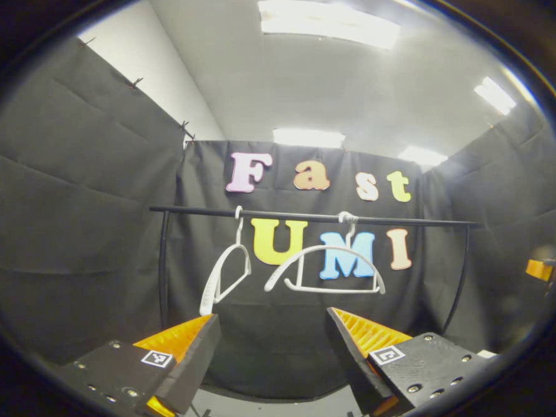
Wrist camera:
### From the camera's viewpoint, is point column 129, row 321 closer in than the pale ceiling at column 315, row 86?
yes

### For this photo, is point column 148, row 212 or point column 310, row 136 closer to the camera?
point column 148, row 212

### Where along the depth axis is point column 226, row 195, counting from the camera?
122.3 cm

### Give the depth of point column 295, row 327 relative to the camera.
90.7 cm

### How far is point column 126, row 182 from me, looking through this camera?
77.9 cm

